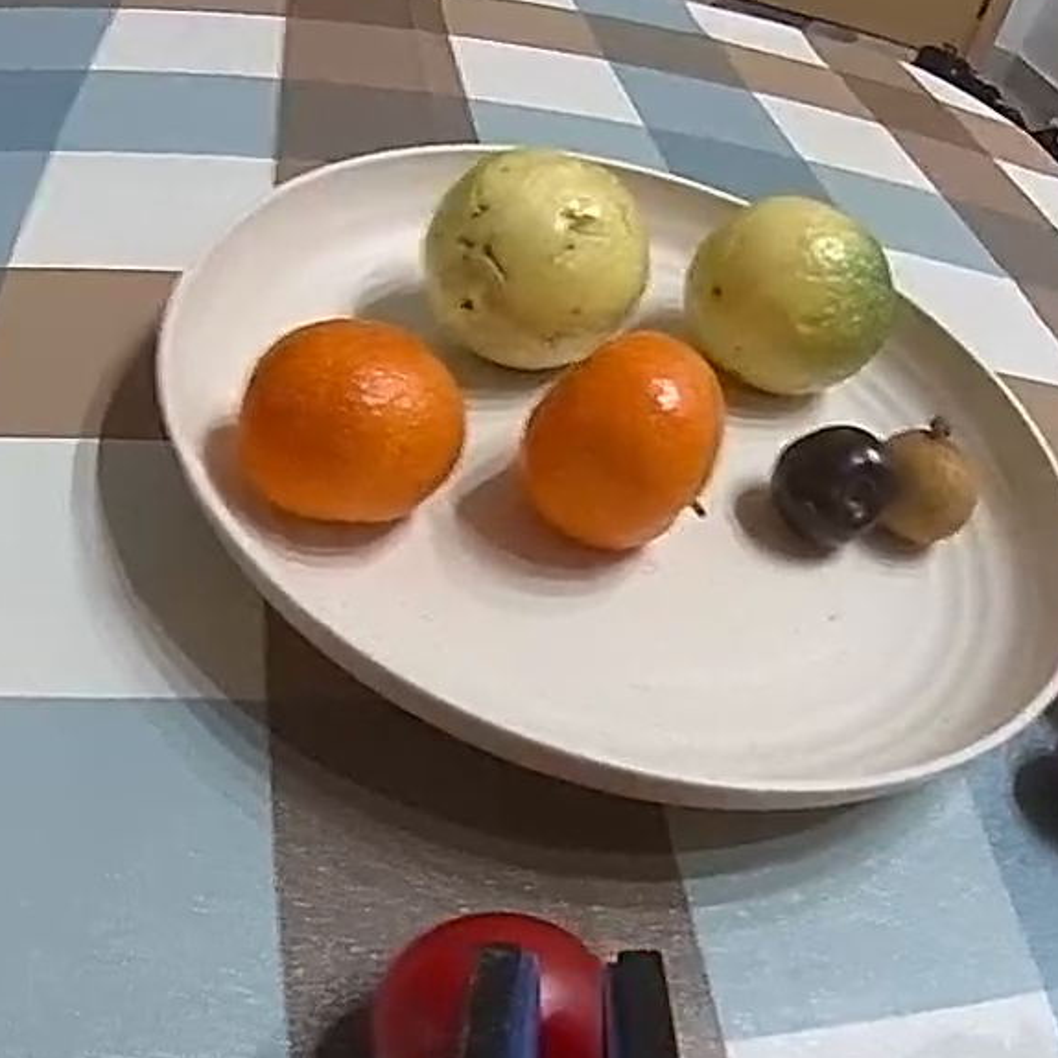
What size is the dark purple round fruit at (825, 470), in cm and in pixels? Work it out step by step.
True size ≈ 2.3 cm
Edges: (802, 435), (863, 529)
Size in pixels = √((863 − 802)² + (529 − 435)²) = 112 px
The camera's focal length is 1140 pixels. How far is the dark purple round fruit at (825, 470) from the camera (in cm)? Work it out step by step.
Depth = focal length × true size / size in pixels = 1140 × 2.3 / 112 = 23.4 cm
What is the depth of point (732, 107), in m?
0.416
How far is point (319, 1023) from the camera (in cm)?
15.4
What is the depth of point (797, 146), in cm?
40.5
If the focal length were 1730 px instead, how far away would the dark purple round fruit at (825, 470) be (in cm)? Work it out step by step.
Depth = focal length × true size / size in pixels = 1730 × 2.3 / 112 = 35.5 cm
